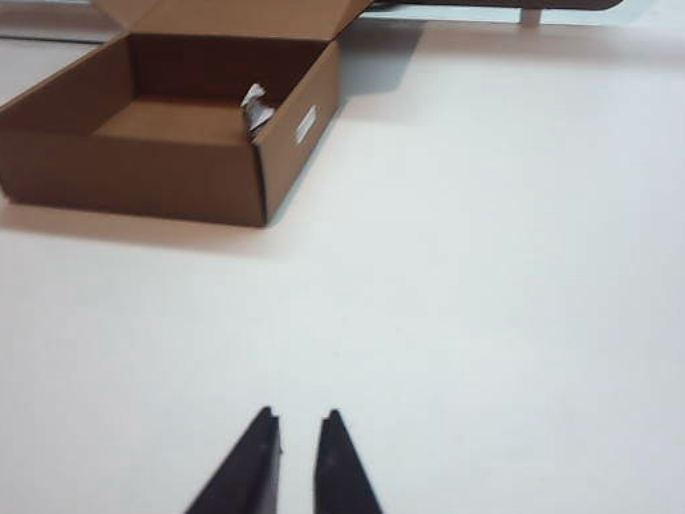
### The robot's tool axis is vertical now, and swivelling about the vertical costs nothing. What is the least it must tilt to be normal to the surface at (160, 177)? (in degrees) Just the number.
89

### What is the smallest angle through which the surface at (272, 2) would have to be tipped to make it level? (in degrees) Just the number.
8

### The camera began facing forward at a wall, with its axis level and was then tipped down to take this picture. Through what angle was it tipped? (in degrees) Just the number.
40

